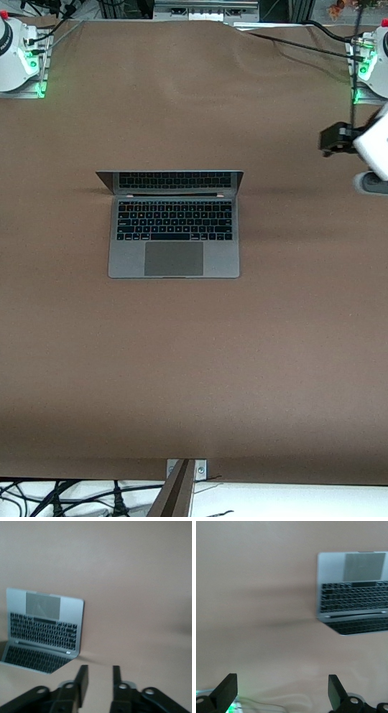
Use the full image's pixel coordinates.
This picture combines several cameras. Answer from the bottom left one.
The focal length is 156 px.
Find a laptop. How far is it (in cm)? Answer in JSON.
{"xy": [43, 629], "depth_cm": 58.1}
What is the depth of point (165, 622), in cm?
50.4
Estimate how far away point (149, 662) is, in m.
0.543
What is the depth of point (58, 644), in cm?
58.4
